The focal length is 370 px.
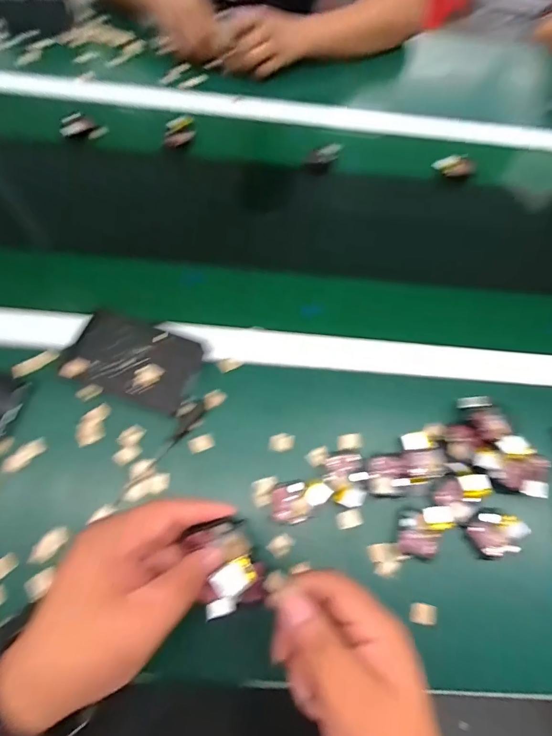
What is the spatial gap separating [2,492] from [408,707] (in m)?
0.384

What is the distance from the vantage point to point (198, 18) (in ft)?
2.038

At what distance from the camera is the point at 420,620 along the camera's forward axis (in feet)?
1.127

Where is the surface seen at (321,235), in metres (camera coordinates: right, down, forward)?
(0.101, -0.297, 0.825)

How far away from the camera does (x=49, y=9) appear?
2.142 ft

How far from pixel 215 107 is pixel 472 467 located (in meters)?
0.691

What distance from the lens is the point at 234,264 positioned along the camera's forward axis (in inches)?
32.27

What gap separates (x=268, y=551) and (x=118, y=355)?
0.846 ft

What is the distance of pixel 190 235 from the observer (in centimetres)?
72.7

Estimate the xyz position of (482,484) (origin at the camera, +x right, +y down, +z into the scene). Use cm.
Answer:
(21.2, 11.9, 37.9)

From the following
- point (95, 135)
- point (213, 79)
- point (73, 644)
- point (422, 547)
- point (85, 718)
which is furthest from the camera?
point (213, 79)

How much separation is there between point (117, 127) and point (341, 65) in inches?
18.28

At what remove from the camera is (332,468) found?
0.381 metres

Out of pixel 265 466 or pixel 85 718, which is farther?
pixel 265 466

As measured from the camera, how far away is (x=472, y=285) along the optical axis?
1159 millimetres

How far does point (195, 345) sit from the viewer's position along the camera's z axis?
1.382 ft

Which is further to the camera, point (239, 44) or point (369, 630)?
point (239, 44)

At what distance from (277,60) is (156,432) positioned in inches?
26.64

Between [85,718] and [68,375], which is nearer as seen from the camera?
[85,718]

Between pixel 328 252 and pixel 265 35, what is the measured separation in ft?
1.287

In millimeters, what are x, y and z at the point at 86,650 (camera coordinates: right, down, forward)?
(-101, 151, 197)

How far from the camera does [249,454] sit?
47.5cm

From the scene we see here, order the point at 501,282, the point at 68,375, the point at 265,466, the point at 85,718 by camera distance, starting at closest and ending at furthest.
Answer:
the point at 85,718
the point at 68,375
the point at 265,466
the point at 501,282
